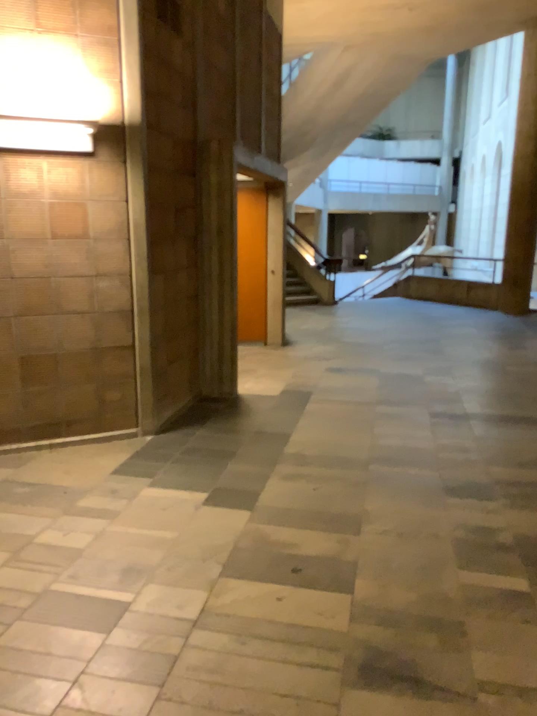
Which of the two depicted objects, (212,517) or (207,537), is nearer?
(207,537)

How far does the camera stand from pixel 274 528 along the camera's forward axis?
3.07 meters

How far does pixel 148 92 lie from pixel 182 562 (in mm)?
3075

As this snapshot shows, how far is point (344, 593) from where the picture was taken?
254 cm

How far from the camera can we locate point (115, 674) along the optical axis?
2057 millimetres

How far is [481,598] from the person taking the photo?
8.21 feet

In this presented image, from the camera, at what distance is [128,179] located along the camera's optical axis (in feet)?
13.3

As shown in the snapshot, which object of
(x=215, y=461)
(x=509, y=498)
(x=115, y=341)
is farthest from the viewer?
(x=115, y=341)

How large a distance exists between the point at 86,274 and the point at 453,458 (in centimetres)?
284

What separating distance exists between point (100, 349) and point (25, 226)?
96 cm

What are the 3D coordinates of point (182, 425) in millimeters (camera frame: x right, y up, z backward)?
(-675, -592, -4613)

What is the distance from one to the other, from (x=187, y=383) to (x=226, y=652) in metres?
2.90

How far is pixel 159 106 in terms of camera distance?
4.14m

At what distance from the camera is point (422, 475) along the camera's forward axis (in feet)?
12.4

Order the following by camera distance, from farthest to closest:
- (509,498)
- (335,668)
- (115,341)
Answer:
1. (115,341)
2. (509,498)
3. (335,668)

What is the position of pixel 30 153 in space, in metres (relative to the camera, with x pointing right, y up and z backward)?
(-1.51, 1.25, -3.73)

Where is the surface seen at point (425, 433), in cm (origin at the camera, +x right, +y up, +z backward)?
(122, -65, -453)

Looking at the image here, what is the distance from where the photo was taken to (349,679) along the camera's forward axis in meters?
2.05

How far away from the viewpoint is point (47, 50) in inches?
144

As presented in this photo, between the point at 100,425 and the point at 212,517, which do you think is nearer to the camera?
the point at 212,517

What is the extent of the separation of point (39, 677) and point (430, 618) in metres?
1.50

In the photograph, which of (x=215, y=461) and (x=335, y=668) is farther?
(x=215, y=461)

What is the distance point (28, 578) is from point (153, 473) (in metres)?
1.20
